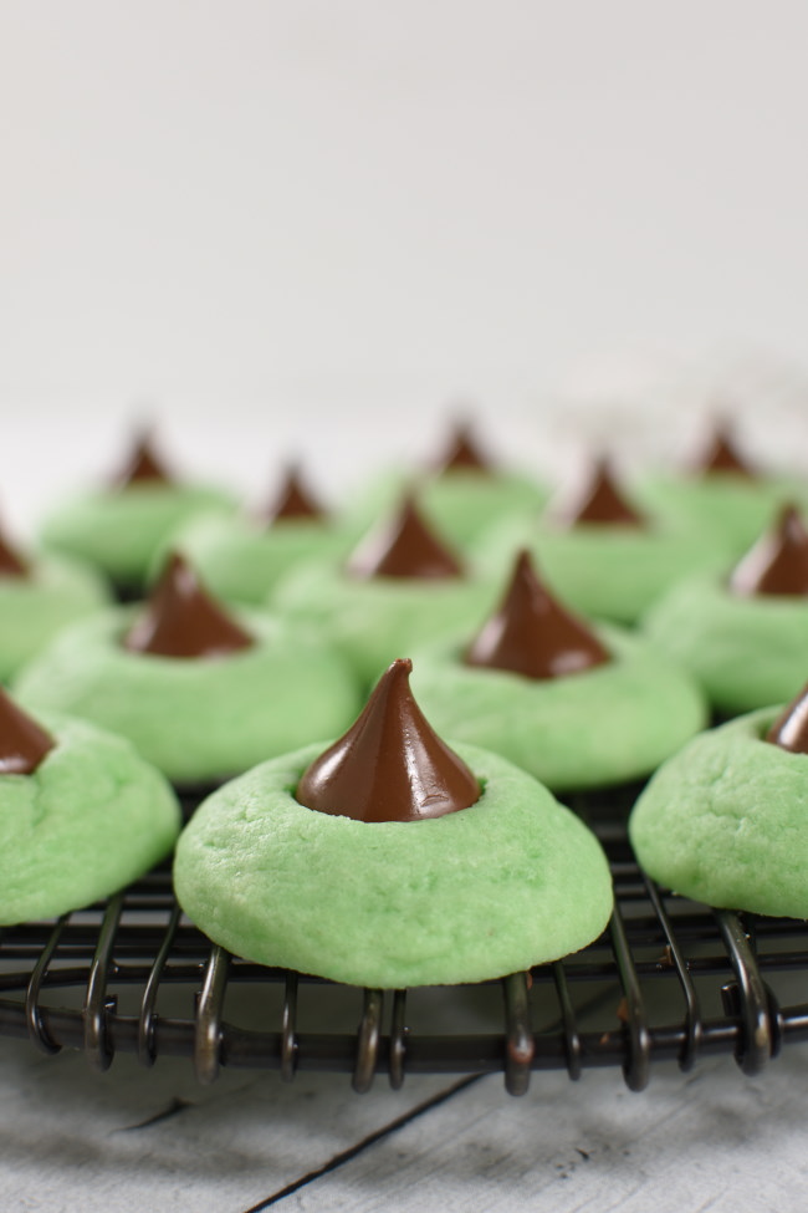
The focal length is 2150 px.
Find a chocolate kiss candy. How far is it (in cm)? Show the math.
Location: (389, 763)
Edge pixels: (297, 785), (451, 750)
Size in pixels = sqrt((451 - 297)**2 + (785 - 750)**2) = 158 px
True size ~ 1.9 cm
Distance from the camera = focal length * true size / size in pixels = 2150 * 1.9 / 158 = 25.9 cm
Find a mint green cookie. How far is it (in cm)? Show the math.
Location: (394, 881)
Edge pixels: (174, 873), (610, 888)
Size in pixels = sqrt((610 - 174)**2 + (888 - 873)**2) = 436 px
True size ~ 5.1 cm
Distance from the camera = focal length * true size / size in pixels = 2150 * 5.1 / 436 = 25.1 cm
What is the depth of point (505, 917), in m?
0.249
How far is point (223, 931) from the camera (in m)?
0.253
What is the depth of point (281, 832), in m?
0.257
